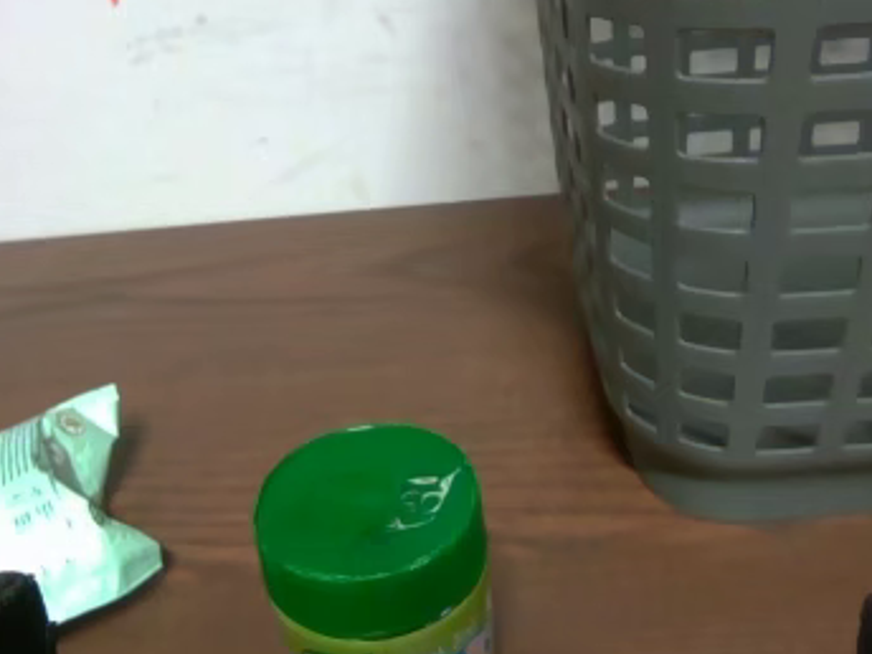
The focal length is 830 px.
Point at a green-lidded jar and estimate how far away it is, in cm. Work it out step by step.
Pixel: (368, 520)
Endpoints: (278, 611), (484, 569)
Size in pixels = √((484 − 278)² + (611 − 569)²) = 210 px
Physical size ≈ 5.8 cm
Distance from the camera = focal length × physical size ÷ size in pixels = 830 × 5.8 ÷ 210 = 22.9 cm
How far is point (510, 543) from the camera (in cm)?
32.6
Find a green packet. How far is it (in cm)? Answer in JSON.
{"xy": [26, 480], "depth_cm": 30.8}
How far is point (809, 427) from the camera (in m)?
0.293
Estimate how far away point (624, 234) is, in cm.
26.9
